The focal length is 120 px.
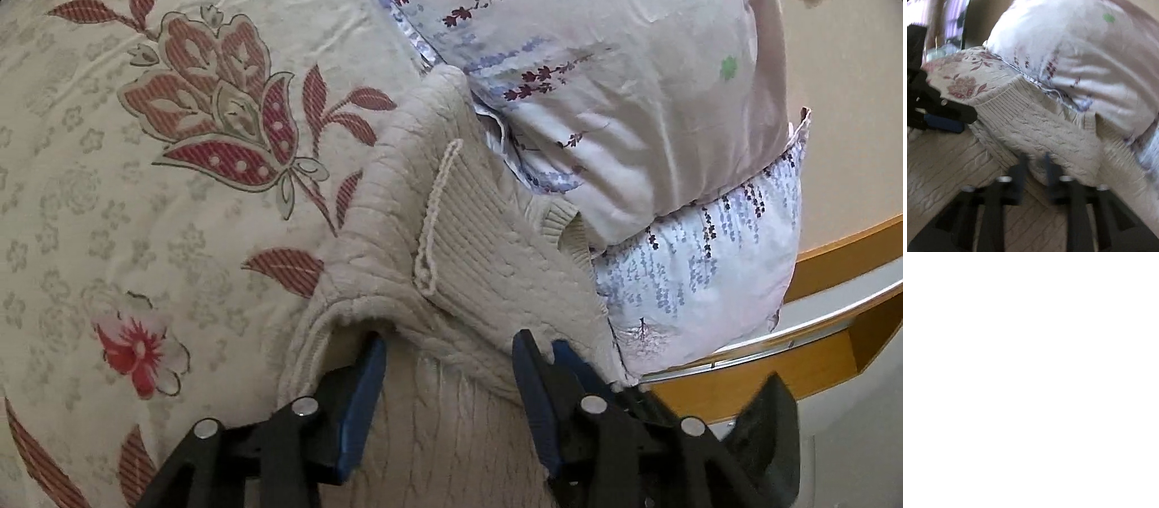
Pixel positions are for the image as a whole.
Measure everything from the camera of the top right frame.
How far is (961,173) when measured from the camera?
10.5 cm

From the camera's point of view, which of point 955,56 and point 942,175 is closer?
point 942,175

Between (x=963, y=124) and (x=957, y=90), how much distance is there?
0.099 meters

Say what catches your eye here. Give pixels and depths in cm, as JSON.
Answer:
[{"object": "sweater", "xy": [1035, 128], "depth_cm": 14.9}]

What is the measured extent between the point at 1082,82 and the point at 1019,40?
16.3 centimetres

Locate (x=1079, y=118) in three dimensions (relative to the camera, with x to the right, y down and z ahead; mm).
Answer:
(86, -13, 210)

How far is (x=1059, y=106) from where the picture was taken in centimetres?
22.5

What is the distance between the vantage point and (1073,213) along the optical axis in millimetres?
46

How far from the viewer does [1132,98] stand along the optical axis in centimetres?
15.2

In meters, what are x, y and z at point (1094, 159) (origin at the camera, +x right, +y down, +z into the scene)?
(0.077, 0.042, 0.131)

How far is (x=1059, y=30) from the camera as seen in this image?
157 millimetres

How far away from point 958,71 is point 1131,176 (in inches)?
17.94

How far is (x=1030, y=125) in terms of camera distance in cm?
15.2

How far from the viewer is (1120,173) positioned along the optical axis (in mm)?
163

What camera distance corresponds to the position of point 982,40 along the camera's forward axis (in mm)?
556

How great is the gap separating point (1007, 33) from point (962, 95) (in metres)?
0.190

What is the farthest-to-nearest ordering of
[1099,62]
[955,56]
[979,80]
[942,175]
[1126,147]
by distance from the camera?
[955,56] > [979,80] > [1126,147] > [1099,62] > [942,175]

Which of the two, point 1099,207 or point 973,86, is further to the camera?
point 973,86
